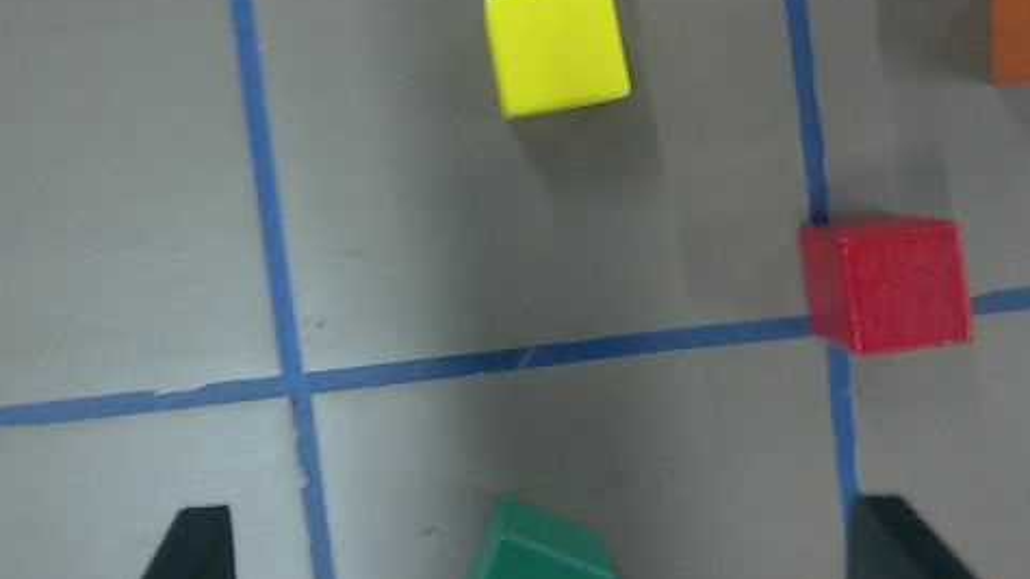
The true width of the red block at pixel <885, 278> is 6.3 cm.
